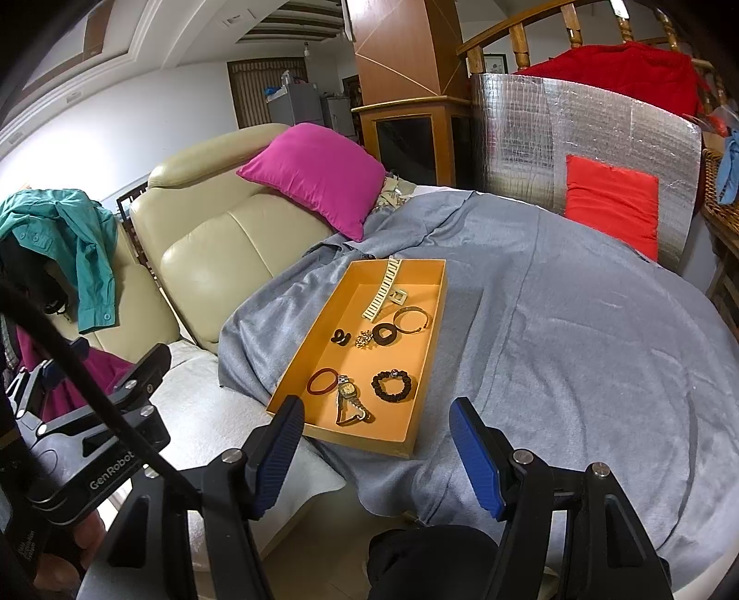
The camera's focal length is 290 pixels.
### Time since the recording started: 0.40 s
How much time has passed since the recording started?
0.40 s has passed since the recording started.

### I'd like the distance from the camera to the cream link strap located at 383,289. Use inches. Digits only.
20.3

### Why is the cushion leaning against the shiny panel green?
It isn't green; it's red.

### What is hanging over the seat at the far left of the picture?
It is a teal garment that looks like a shirt or jacket.

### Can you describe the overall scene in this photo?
Black gripper jaws reach into a living space where a shallow box of bracelets and watches rests on draped fabric. Cream padded seats and a bright pillow are on the left, with a shiny reflective panel and another cushion at the back right. A person's hand is partly visible at the lower left.

